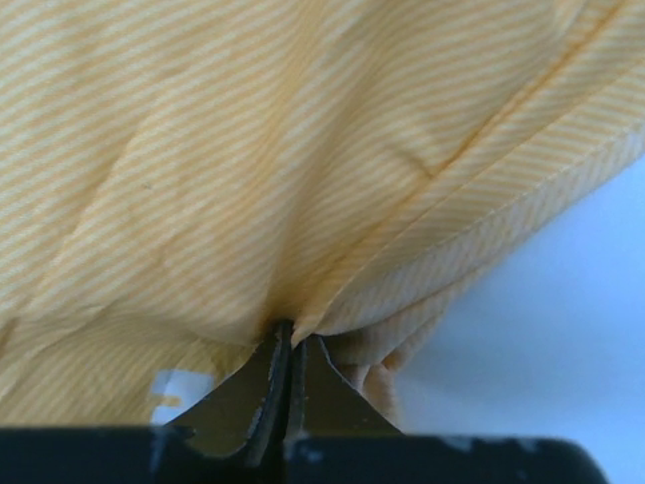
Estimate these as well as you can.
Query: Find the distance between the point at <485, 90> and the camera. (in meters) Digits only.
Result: 0.122
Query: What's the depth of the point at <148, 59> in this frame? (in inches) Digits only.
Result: 4.6
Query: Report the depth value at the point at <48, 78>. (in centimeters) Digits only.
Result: 11.0
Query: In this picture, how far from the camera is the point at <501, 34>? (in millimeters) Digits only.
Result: 118
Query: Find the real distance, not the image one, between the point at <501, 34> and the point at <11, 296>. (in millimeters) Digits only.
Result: 124
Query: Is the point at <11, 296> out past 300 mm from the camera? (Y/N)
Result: N
